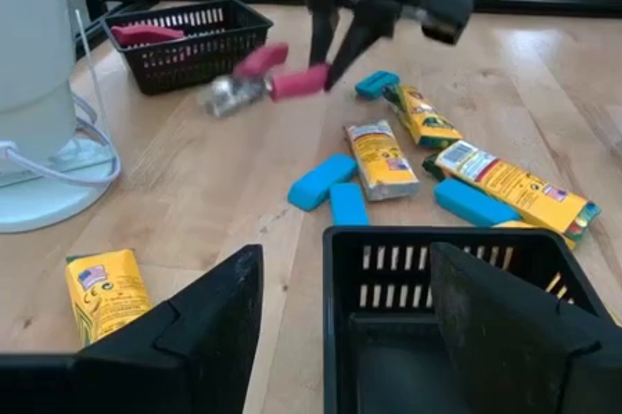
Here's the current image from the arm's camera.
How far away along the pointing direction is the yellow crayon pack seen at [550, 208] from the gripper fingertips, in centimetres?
About 17.3 cm
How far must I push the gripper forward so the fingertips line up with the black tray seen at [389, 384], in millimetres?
About 73 mm
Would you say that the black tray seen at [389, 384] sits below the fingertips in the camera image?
Yes
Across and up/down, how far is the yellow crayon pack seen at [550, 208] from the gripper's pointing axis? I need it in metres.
Right: 0.152 m and down: 0.062 m
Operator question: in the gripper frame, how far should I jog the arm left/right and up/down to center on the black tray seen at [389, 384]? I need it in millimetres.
Right: 32 mm and down: 110 mm
